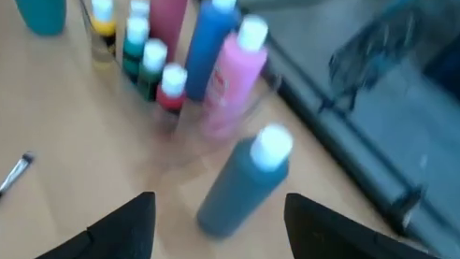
If the gripper fingers can only open to 1 in, is the white cap @ column 272, row 145 narrow enough to fit between them? Answer in JSON.
Answer: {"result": false}
quick one: does the tall pink bottle @ column 164, row 31 move right or left to get to the white cap @ column 272, row 145? Answer in JSON.
Answer: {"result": "right"}
How must the tall pink bottle @ column 164, row 31 translate in the camera frame (left/right, up/down, forward/back) to arrive where the green bottle @ column 155, row 49 is? (Unit: inches) Count right and up and forward as positive. Answer in JSON.
Answer: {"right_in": -0.1, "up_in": -2.0, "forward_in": -2.9}
in the picture, is the tall pink bottle @ column 164, row 31 down or up relative to the white cap @ column 272, row 145? Answer in JSON.
Answer: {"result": "up"}
Measured from the camera, is the white cap @ column 272, row 145 closer or farther than the tall pink bottle @ column 164, row 31? Answer in JSON.
Answer: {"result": "closer"}
